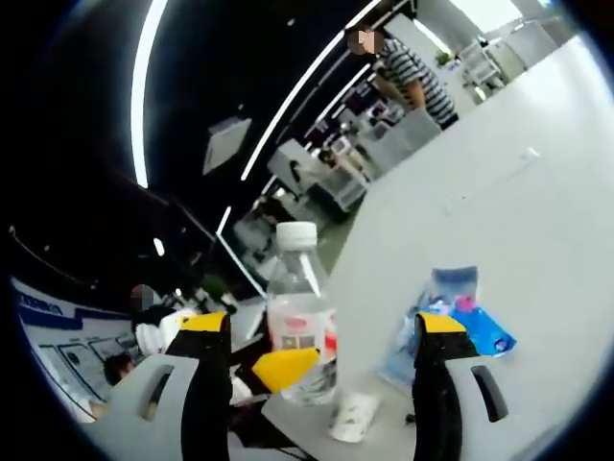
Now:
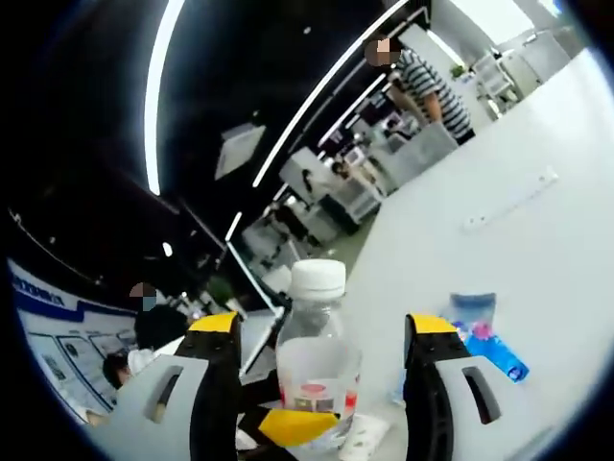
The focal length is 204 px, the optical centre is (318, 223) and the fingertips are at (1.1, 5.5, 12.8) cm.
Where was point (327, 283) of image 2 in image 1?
[302, 233]
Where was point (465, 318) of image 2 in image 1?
[448, 292]
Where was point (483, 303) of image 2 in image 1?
[464, 276]
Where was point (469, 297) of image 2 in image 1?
[450, 271]
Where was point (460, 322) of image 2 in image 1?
[442, 296]
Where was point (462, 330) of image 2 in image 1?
[445, 304]
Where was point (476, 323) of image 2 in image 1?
[459, 296]
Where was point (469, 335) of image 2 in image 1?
[452, 308]
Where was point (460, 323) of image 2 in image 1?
[442, 297]
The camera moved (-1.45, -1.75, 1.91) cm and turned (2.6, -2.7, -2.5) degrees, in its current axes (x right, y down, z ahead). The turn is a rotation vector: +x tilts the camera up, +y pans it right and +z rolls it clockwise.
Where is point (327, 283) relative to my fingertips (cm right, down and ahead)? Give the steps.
Same point in image 1: (302, 233)
Lens distortion: small
With the camera's turn undone = (302, 233) rotated by (-2.6, 2.7, 2.5) degrees = (311, 242)
Shift in y = 242 - 283 = -41 px
Pixels from centre = 242 - 223 = 19 px
Depth = (focal length * move down - pixels from centre * move ahead) / shift = (204 * (-1.75) - 19 * 1.91) / (-41) = (-357 - 36.29) / (-41) = -393.29 / (-41) = 9.6 cm
Right of the camera = (x - centre x) * depth / focal length = (327 - 318) * 9.6 / 204 = 0.4 cm
Down from the camera = (y - centre y) * depth / focal length = (283 - 223) * 9.6 / 204 = 2.8 cm
Offset = (right, down, depth) - fingertips = (0.4, 2.8, 9.6) - (1.1, 5.5, 12.8) = (-0.7, -2.7, -3.2) cm
Between the fingers? no
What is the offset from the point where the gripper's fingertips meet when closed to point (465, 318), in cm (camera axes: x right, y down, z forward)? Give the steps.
Same point in image 1: (448, 292)
Lens distortion: too large to triangulate
Estimated depth: about 23.6 cm
Right of the camera: about 23.5 cm
Down from the camera: about 15.2 cm
Offset = (right, down, depth) - fingertips = (23.5, 15.2, 23.6) - (1.1, 5.5, 12.8) = (22.4, 9.7, 10.8) cm
Between the fingers? no
